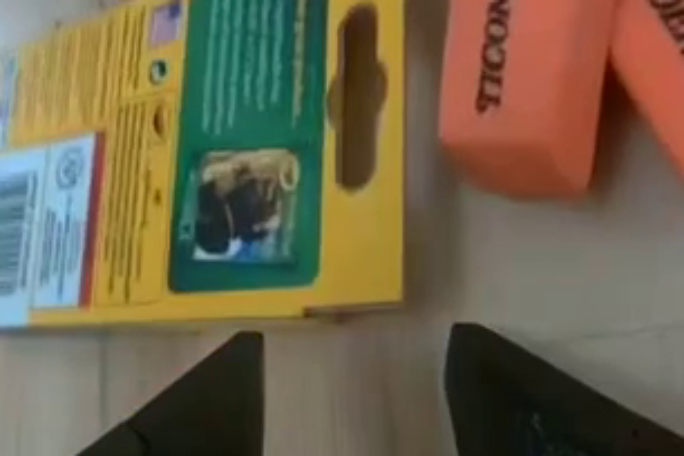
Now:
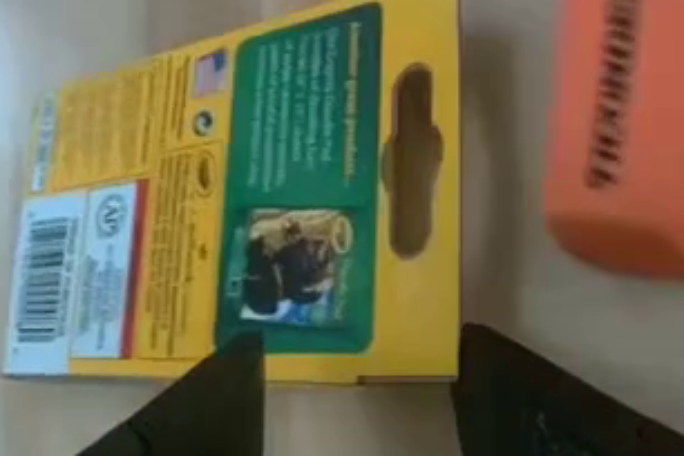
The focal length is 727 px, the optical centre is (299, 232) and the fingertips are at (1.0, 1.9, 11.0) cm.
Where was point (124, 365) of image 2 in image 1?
[82, 313]
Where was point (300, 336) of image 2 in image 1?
[250, 273]
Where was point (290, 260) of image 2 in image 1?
[240, 199]
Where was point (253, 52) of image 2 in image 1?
out of view
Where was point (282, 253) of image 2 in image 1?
[233, 194]
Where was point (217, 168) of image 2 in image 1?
[172, 115]
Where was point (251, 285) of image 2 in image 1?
[203, 226]
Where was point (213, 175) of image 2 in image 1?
[167, 122]
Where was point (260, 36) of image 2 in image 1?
out of view
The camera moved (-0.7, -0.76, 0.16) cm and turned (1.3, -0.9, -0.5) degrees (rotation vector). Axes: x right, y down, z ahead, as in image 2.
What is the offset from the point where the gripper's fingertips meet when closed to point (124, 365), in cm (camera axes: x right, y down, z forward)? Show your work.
Match in image 1: (82, 313)
Lens distortion: small
With the camera's turn undone = (82, 313) rotated by (-1.3, 0.9, 0.5) degrees = (93, 327)
Parallax in y = 327 - 365 = -38 px
Pixels from centre = 327 - 232 = 95 px
Depth = (focal length * move down - pixels from centre * move ahead) / parallax = (727 * (-0.76) - 95 * 0.16) / (-38) = (-552.52 - 15.2) / (-38) = -567.72 / (-38) = 14.9 cm
Right of the camera = (x - centre x) * depth / focal length = (124 - 299) * 14.9 / 727 = -3.6 cm
Down from the camera = (y - centre y) * depth / focal length = (365 - 232) * 14.9 / 727 = 2.7 cm
Offset = (right, down, depth) - fingertips = (-3.6, 2.7, 14.9) - (1.0, 1.9, 11.0) = (-4.6, 0.8, 3.9) cm
Would the fingertips close on that exact spot? no
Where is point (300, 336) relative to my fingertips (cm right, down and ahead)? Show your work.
Match in image 1: (250, 273)
Lens distortion: small
With the camera's turn undone = (250, 273) rotated by (-1.3, 0.9, 0.5) degrees = (261, 289)
Parallax in y = 289 - 336 = -47 px
Pixels from centre = 289 - 232 = 57 px
Depth = (focal length * move down - pixels from centre * move ahead) / parallax = (727 * (-0.76) - 57 * 0.16) / (-47) = (-552.52 - 9.12) / (-47) = -561.64 / (-47) = 11.9 cm
Right of the camera = (x - centre x) * depth / focal length = (300 - 299) * 11.9 / 727 = 0.0 cm
Down from the camera = (y - centre y) * depth / focal length = (336 - 232) * 11.9 / 727 = 1.7 cm
Offset = (right, down, depth) - fingertips = (0.0, 1.7, 11.9) - (1.0, 1.9, 11.0) = (-1.0, -0.2, 0.9) cm
Would the fingertips close on that exact spot? maybe
